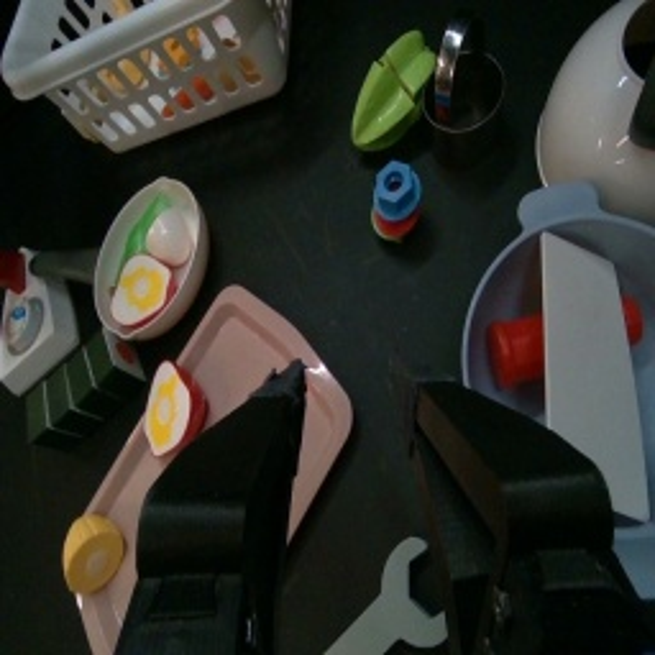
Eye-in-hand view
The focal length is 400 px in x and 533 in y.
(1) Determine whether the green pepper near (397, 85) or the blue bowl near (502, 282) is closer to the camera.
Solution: blue bowl
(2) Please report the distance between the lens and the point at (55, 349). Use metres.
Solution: 0.429
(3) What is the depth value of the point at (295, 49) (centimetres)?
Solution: 46.5
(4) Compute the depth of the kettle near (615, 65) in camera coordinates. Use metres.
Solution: 0.248
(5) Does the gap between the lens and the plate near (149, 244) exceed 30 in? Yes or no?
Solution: No.
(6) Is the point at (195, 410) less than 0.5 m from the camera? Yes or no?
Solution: Yes.
